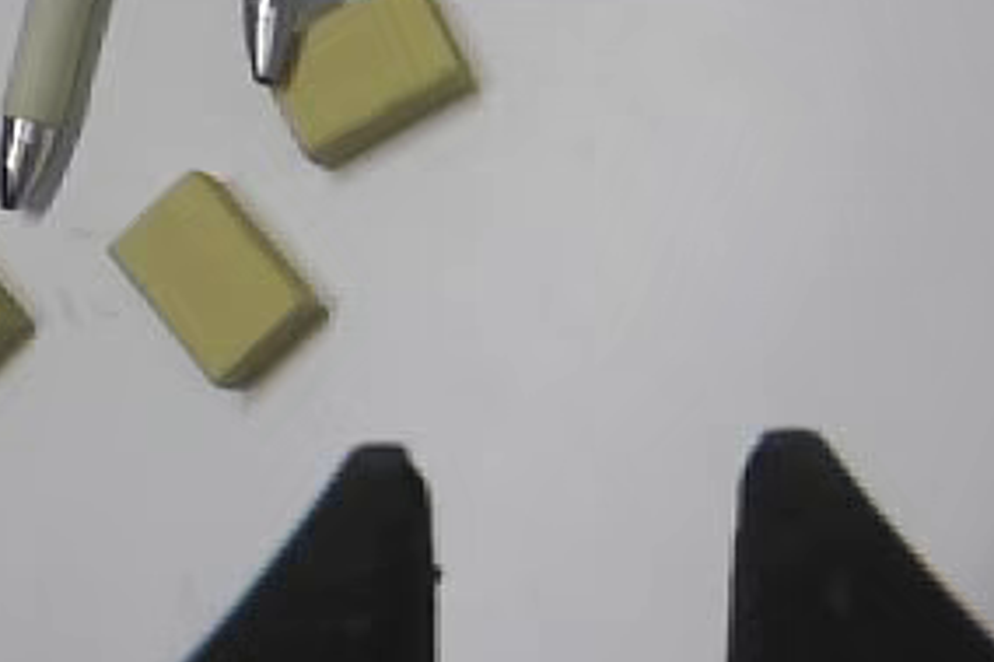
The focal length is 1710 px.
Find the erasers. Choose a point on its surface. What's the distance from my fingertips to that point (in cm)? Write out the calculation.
Where the fingertips would meet: pixel (586, 579), depth ≈ 12.1 cm
Erasers: pixel (215, 274), depth ≈ 27.9 cm
Forward = object depth - fingertip depth = 27.9 - 12.1 = 15.8 cm
Right of the fingertips ≈ -6.2 cm
Down from the fingertips ≈ -1.6 cm
Total distance = sqrt(forward^2 + right^2 + down^2) = sqrt(15.8^2 + (-6.2)^2 + (-1.6)^2) = 17.0 cm
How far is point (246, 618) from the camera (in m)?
0.093
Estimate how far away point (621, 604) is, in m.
0.267
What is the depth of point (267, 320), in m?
0.276
